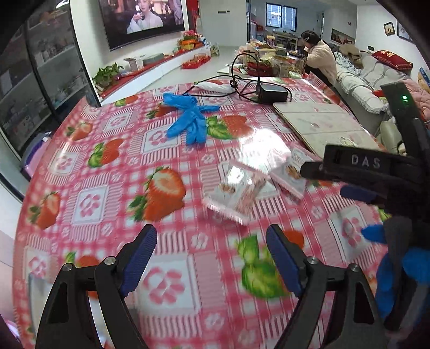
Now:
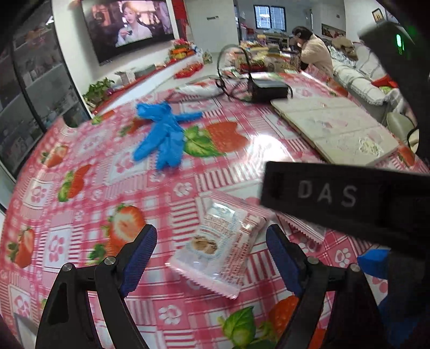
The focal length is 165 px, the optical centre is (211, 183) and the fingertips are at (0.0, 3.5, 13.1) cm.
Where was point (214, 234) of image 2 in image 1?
[233, 183]
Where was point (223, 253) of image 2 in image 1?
[238, 195]
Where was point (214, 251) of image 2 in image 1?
[233, 193]
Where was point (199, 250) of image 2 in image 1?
[224, 191]
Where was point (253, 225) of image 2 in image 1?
[257, 180]
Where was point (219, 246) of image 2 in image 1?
[236, 191]
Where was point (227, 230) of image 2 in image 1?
[240, 182]
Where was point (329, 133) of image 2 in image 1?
[315, 131]
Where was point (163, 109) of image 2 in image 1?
[191, 101]
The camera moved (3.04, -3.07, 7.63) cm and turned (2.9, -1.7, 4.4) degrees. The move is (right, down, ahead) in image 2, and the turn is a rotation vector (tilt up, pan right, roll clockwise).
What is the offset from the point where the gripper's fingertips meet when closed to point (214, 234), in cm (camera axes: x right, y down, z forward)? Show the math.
Match in image 1: (233, 183)
Lens distortion: small
With the camera's turn undone = (233, 183) rotated by (-2.9, 1.7, -4.4) degrees = (238, 189)
Disparity in y = 189 − 234 = -45 px
Pixels from centre = 189 − 183 = 6 px
Depth = (focal length × move down − pixels from centre × move ahead) / disparity = (165 × (-3.07) − 6 × 7.63) / (-45) = (-506.55 − 45.78) / (-45) = -552.33 / (-45) = 12.3 cm
Right of the camera = (x − centre x) × depth / focal length = (214 − 211) × 12.3 / 165 = 0.2 cm
Down from the camera = (y − centre y) × depth / focal length = (234 − 183) × 12.3 / 165 = 3.8 cm
Offset = (right, down, depth) − fingertips = (0.2, 3.8, 12.3) − (0.0, 3.5, 13.1) = (0.2, 0.3, -0.8) cm
Between the fingers? yes
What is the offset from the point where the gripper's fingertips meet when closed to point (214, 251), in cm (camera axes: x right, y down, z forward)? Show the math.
Match in image 1: (233, 193)
Lens distortion: too large to triangulate
Estimated depth ≈ 11.3 cm
Right of the camera ≈ 0.3 cm
Down from the camera ≈ 4.9 cm
Offset = (right, down, depth) − fingertips = (0.3, 4.9, 11.3) − (0.0, 3.5, 13.1) = (0.3, 1.4, -1.8) cm
Between the fingers? yes
